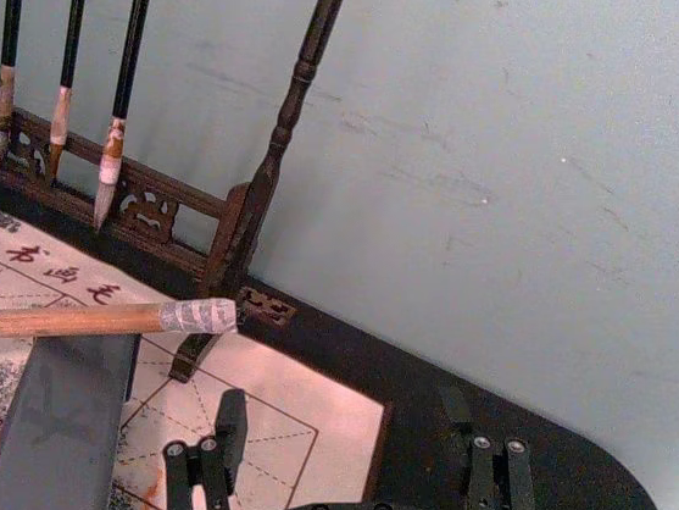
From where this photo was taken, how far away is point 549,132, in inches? 14 inches
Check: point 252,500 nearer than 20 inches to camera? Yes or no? yes
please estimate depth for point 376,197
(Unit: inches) 16 inches
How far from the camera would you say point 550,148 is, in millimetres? 363 millimetres
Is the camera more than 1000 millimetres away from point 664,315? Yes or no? no
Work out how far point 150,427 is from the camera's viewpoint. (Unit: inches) 11 inches
